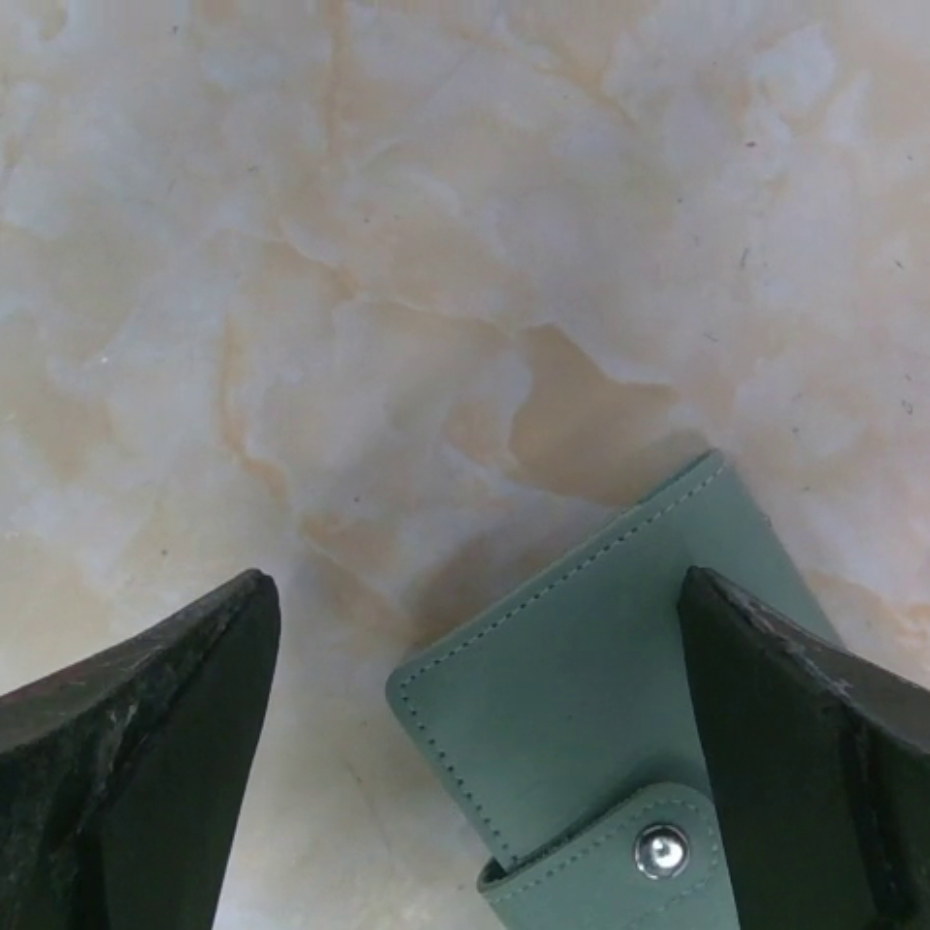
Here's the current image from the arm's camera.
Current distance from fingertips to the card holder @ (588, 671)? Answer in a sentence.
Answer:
It measures 2.5 centimetres.
